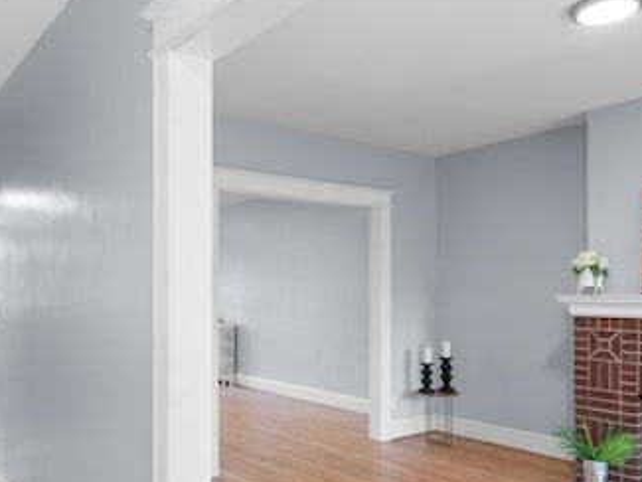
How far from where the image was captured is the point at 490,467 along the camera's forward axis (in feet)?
14.5

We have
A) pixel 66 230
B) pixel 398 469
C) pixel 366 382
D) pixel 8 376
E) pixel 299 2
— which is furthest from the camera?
pixel 366 382

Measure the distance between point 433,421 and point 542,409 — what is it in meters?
1.05

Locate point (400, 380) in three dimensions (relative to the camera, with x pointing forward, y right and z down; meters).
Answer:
(5.24, 0.66, 1.20)

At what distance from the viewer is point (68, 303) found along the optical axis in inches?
103

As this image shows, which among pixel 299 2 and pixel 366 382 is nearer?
pixel 299 2

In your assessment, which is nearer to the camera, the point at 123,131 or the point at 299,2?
the point at 299,2

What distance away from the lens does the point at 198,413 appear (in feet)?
6.08

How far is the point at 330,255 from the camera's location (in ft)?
21.9

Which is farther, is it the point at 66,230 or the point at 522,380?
the point at 522,380

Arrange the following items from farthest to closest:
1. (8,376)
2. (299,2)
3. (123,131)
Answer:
1. (8,376)
2. (123,131)
3. (299,2)

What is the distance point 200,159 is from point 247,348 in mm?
6107

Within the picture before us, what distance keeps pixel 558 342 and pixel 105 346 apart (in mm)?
3576

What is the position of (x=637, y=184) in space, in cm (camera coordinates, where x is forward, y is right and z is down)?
(402, 199, -36)

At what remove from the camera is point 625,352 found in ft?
13.0

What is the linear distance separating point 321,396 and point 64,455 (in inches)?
167

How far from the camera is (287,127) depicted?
15.1 feet

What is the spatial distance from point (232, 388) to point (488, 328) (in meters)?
3.66

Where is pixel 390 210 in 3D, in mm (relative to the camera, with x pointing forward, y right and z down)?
(5275, 578, -261)

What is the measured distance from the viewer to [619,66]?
11.4ft

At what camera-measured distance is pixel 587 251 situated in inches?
165

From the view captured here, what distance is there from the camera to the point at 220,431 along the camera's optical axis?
5.37 meters

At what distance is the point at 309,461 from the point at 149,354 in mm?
2877
